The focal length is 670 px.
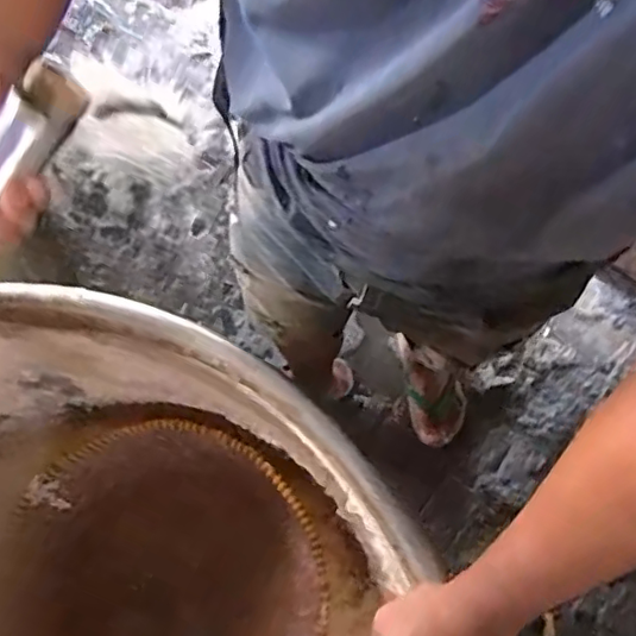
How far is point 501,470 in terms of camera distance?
1.298m

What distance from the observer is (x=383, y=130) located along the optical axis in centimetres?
34.1

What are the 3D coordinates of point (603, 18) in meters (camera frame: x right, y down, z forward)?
(0.090, -0.094, 0.217)

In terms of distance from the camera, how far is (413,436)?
132.4 centimetres

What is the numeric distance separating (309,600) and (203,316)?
2.329 ft

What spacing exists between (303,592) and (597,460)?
0.575m

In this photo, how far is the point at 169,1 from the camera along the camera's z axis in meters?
1.644

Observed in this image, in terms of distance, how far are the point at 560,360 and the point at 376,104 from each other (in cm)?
111.5

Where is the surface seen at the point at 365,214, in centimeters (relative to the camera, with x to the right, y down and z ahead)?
(3.0, -6.4, 42.5)

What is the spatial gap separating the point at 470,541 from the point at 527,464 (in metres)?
0.187

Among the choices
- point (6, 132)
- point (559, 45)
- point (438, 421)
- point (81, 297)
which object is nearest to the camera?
point (559, 45)

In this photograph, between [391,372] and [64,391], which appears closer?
[64,391]

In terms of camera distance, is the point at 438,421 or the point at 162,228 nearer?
the point at 438,421

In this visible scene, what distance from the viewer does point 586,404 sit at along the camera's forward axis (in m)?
1.305

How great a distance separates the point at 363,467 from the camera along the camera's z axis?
0.517 meters

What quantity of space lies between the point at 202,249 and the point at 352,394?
0.447 m

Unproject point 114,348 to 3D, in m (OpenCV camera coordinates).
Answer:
(-0.200, 0.031, 0.660)

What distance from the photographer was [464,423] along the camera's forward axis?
4.351ft

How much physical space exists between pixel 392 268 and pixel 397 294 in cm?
7.5

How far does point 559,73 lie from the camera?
239 mm

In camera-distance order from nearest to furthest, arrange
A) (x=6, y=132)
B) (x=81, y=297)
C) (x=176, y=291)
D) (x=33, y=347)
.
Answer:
1. (x=6, y=132)
2. (x=81, y=297)
3. (x=33, y=347)
4. (x=176, y=291)

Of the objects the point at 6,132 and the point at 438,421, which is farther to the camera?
the point at 438,421

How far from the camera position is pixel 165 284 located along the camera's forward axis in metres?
1.427
